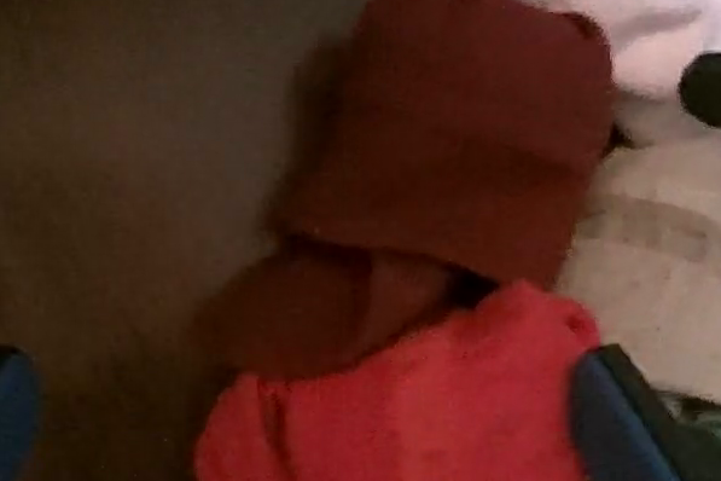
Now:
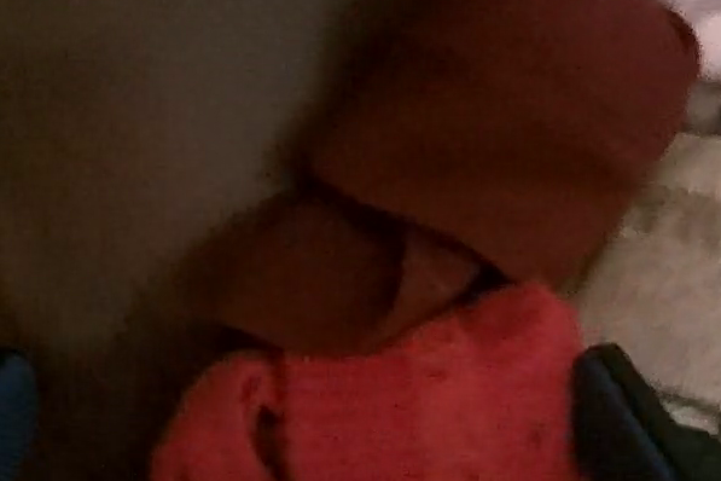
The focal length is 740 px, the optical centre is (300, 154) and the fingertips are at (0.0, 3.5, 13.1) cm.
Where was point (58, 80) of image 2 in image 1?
[63, 154]
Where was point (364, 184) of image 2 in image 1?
[325, 222]
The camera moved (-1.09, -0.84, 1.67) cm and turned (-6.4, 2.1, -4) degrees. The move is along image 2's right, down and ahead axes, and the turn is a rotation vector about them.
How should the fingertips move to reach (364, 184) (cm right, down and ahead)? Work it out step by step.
Match in image 1: (325, 222)
Lens distortion: small
With the camera's turn undone = (325, 222) rotated by (6.4, -2.1, 4) degrees = (296, 140)
Shift in x = 296 - 364 = -68 px
Pixels from centre = 296 - 300 = -4 px
Depth = (focal length × move right - pixels from centre × move ahead) / shift = (740 × (-1.09) - (-4) × 1.67) / (-68) = (-806.6 - (-6.68)) / (-68) = -799.92 / (-68) = 11.8 cm
Right of the camera = (x - centre x) × depth / focal length = (364 - 300) × 11.8 / 740 = 1.0 cm
Down from the camera = (y - centre y) × depth / focal length = (184 - 154) × 11.8 / 740 = 0.5 cm
Offset = (right, down, depth) - fingertips = (1.0, 0.5, 11.8) - (0.0, 3.5, 13.1) = (1.0, -3.0, -1.3) cm
If I closed now, would that point be between the fingertips? no
